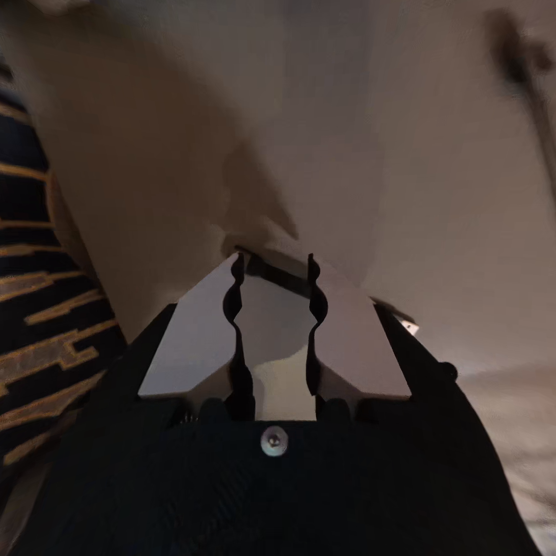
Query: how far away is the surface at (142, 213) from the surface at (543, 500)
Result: approx. 380 mm
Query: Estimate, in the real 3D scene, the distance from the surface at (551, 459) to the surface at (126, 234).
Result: approx. 361 mm
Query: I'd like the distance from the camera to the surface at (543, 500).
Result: approx. 189 mm
